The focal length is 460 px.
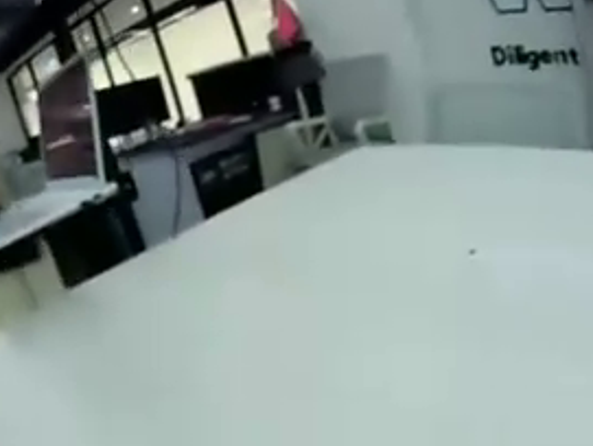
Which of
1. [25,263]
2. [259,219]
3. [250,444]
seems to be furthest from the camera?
[25,263]

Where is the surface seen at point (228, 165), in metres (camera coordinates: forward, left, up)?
(2.301, 0.333, 0.291)

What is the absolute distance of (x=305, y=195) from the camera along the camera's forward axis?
86.2cm

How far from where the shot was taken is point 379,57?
222.1 centimetres

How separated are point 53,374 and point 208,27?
3614 millimetres

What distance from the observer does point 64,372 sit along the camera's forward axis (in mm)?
399

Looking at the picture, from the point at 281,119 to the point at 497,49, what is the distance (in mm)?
1230

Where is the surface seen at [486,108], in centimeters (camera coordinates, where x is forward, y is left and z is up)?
(110.8, -50.8, 29.8)

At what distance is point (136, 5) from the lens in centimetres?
376.3

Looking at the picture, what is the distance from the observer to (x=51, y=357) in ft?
1.417

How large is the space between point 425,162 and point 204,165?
146.1 centimetres

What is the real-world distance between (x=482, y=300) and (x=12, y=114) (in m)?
5.272

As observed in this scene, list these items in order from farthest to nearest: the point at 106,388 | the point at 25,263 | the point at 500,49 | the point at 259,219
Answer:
1. the point at 25,263
2. the point at 500,49
3. the point at 259,219
4. the point at 106,388

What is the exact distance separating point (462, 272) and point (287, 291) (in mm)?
194

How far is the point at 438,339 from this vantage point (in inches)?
14.55

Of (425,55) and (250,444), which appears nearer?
(250,444)

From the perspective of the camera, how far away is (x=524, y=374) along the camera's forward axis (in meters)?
0.306

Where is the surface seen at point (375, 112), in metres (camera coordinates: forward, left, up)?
(2.314, -0.424, 0.559)

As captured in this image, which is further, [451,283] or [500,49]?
[500,49]

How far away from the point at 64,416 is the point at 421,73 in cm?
218.8

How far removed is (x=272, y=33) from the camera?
240.5 cm

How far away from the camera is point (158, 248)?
2.382 ft

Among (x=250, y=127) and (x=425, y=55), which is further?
(x=250, y=127)
